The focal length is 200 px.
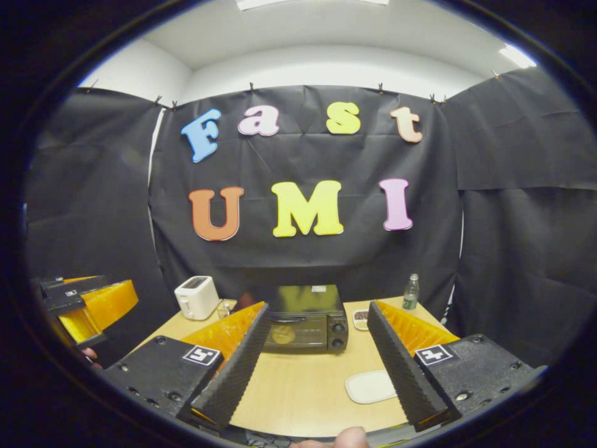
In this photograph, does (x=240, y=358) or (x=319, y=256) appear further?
(x=319, y=256)

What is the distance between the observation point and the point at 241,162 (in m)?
0.998

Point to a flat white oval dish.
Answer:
(370, 387)

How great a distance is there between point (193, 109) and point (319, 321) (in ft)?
4.537

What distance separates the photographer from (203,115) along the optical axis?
3.033 ft

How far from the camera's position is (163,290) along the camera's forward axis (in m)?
0.936

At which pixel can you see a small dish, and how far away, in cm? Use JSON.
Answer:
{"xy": [360, 319], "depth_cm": 68.3}

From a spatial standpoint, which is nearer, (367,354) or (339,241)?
(367,354)

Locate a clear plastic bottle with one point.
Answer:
(410, 291)

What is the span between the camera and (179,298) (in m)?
0.672

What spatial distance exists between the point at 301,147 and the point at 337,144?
203 millimetres

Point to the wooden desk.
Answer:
(303, 385)

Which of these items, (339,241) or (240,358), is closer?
(240,358)

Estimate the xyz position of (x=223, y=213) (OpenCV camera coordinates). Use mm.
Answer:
(-392, -65, 987)

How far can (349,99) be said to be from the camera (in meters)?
1.008

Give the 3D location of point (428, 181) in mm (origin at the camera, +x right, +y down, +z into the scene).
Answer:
(762, -296, 977)

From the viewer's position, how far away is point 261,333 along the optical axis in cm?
11.3

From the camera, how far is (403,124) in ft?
3.261

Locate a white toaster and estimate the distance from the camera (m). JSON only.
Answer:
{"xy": [196, 297], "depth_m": 0.690}

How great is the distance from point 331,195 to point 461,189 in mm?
853

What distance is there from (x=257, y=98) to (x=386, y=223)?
1.163m

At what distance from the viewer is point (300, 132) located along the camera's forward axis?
102.2 centimetres
